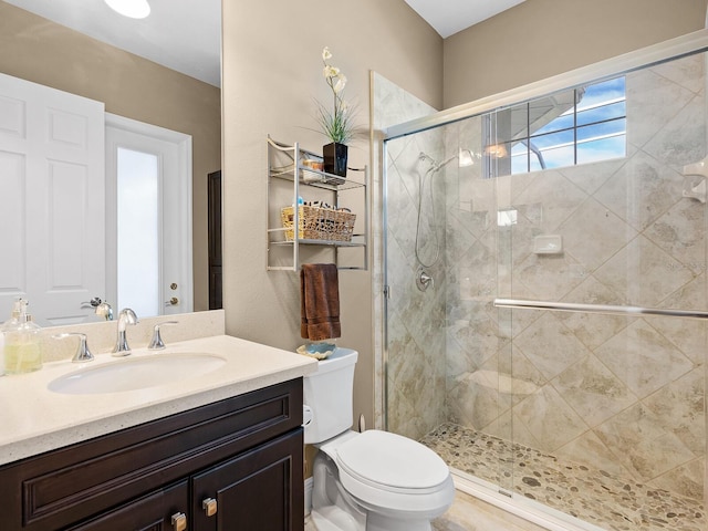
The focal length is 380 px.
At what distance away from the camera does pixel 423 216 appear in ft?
7.77

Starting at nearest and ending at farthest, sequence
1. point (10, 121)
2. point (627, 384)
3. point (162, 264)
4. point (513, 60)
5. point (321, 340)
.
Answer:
point (10, 121)
point (162, 264)
point (321, 340)
point (627, 384)
point (513, 60)

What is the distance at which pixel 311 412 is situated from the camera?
1.53 m

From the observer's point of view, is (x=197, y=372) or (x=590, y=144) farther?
(x=590, y=144)

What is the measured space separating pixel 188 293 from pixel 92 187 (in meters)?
0.46

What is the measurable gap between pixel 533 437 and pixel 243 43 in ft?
8.28

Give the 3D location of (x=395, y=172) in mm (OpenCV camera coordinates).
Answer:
(249, -561, 2295)

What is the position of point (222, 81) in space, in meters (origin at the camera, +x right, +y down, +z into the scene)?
(-0.51, -0.72, 1.49)

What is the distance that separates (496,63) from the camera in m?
2.59

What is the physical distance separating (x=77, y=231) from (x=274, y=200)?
2.41 ft

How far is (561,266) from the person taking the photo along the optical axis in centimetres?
209

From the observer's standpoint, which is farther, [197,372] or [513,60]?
[513,60]

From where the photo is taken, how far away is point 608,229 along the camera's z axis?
6.37ft

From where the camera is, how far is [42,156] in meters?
1.09

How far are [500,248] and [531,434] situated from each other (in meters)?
1.11

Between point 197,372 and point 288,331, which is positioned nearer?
point 197,372

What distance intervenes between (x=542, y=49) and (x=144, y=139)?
2.38 meters

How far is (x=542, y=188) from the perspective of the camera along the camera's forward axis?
2.12m

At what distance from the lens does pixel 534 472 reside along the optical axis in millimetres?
2070

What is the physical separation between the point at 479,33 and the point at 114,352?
2890 mm

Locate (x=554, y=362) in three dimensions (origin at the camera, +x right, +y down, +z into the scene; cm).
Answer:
(116, 56, 221)

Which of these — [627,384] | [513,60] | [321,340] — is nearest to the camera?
[321,340]

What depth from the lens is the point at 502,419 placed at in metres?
2.27
